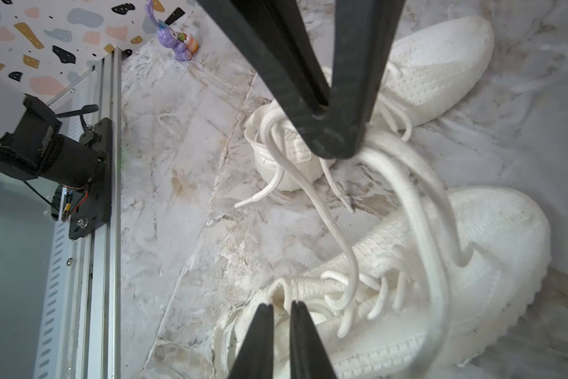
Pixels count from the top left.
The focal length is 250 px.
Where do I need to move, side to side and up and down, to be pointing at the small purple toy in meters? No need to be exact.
left by 0.19 meters, up by 0.09 meters
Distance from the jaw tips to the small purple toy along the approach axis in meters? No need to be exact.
0.38 meters
